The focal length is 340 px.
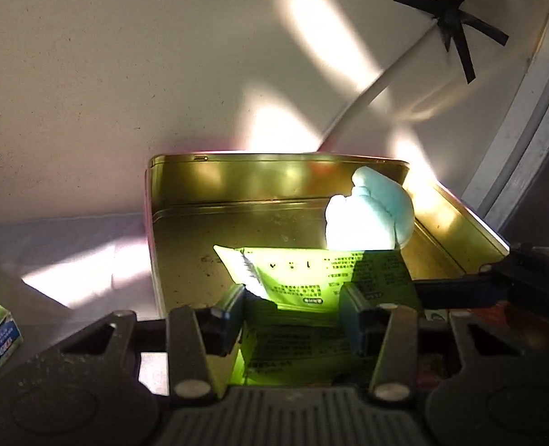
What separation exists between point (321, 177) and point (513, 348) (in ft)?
0.977

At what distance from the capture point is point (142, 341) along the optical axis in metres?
0.089

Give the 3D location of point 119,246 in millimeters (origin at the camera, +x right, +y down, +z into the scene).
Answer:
(-132, 21, 267)

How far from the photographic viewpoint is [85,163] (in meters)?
0.261

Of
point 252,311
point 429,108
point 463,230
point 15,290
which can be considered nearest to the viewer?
point 252,311

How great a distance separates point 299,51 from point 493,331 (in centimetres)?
27.0

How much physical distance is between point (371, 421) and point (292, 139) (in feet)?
1.015

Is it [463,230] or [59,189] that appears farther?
[463,230]

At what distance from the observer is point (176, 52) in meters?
0.233

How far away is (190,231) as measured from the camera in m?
0.297

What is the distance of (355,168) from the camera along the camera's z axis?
0.359 m

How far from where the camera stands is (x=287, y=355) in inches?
4.77

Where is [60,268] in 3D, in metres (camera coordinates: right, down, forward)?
(-0.173, 0.037, 0.231)

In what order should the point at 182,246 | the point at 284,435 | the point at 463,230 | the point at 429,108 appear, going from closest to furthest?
1. the point at 284,435
2. the point at 182,246
3. the point at 463,230
4. the point at 429,108

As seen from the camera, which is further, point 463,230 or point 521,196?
point 521,196

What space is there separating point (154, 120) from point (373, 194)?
8.10 inches

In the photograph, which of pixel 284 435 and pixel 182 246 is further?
pixel 182 246

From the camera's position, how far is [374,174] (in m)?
0.321

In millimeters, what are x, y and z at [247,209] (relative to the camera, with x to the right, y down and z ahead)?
(-27, -14, 339)

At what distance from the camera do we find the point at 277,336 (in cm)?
12.4

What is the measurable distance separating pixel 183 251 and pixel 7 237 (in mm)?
172

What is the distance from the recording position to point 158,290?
6.40 inches

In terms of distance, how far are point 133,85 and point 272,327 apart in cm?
21.6
